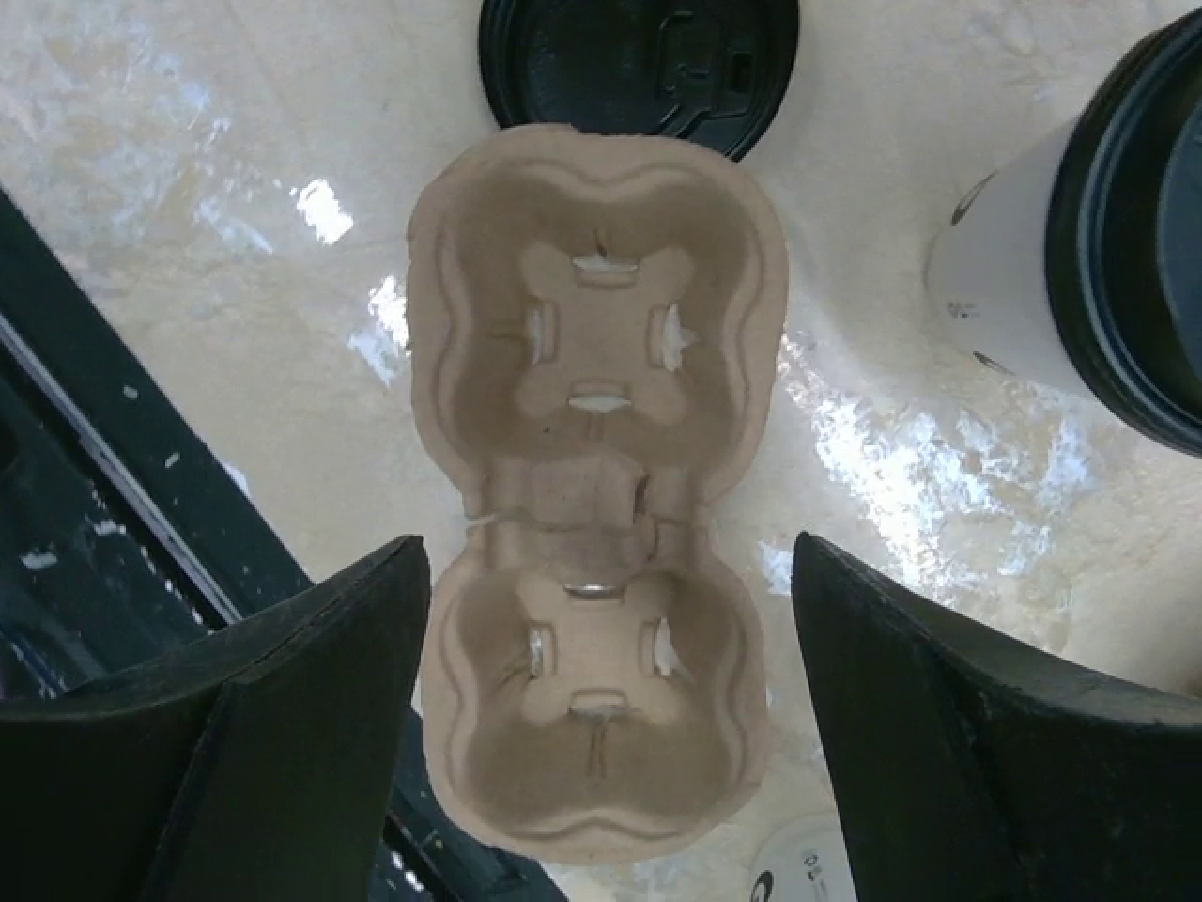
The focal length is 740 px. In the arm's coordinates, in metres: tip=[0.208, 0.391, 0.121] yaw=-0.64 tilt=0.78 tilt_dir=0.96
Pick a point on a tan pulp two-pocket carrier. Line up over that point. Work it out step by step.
Tan pulp two-pocket carrier: pixel (592, 376)
Where the gripper would land: (618, 502)
Gap right in the picture: about -0.010 m
Gap up in the picture: about 0.036 m
Picture right, in the arm's axes = (cos(yaw), sin(yaw)) = (cos(-0.64), sin(-0.64)) = (0.802, -0.597)
Picture up, in the arm's axes = (-sin(yaw), cos(yaw)) = (0.597, 0.802)
Move = gap right * picture right + gap up * picture up = -0.010 * (0.802, -0.597) + 0.036 * (0.597, 0.802) = (0.013, 0.035) m
New position = tip + move = (0.208, 0.391) + (0.013, 0.035) = (0.221, 0.426) m
Length of the move = sqrt(0.013^2 + 0.035^2) = 0.037 m
Lined up before moving (within 0.02 m)? 0.037 >= 0.02, so no
